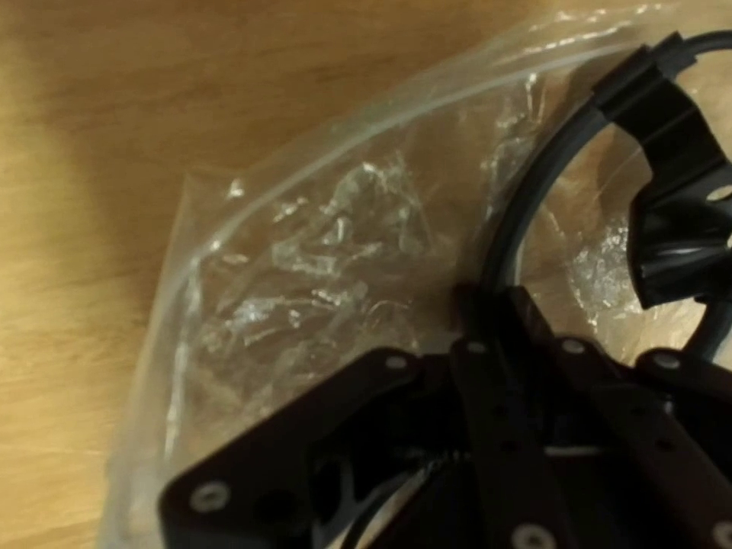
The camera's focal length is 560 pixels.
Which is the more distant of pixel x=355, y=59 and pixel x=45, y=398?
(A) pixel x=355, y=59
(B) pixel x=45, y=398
B
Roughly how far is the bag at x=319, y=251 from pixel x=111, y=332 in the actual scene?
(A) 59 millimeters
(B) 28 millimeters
A
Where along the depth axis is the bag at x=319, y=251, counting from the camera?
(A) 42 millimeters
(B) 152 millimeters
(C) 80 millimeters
B
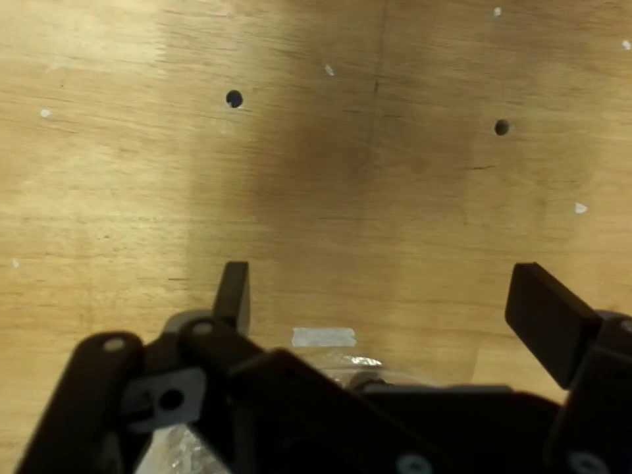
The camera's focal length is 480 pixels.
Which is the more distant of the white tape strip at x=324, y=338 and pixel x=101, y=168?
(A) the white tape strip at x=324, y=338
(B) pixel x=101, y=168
A
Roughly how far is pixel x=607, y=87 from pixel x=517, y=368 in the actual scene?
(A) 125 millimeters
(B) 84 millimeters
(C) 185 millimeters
C
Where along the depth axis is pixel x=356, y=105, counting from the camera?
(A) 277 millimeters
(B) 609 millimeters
A
